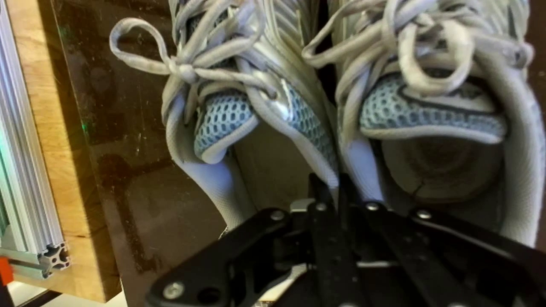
- camera-to-spot at (119, 120) distance: 318 mm
- depth at the spot at (166, 233): 329 mm
- metal rail in view: true
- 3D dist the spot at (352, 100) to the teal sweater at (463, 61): teal sweater not visible
